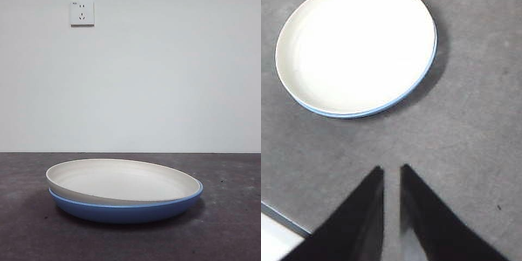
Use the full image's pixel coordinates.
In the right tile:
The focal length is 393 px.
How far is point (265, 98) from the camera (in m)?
0.512
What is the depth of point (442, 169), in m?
0.406
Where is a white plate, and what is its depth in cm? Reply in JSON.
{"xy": [355, 46], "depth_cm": 51.2}
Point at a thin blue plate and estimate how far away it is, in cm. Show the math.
Position in the image: (418, 75)
Opposite edges: (286, 90), (426, 6)
Size in pixels = √((426 − 286)² + (90 − 6)²) = 163 px
True size ≈ 20.0 cm
Distance from the camera = focal length × true size ÷ size in pixels = 393 × 20.0 ÷ 163 = 48.2 cm
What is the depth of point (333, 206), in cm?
41.3
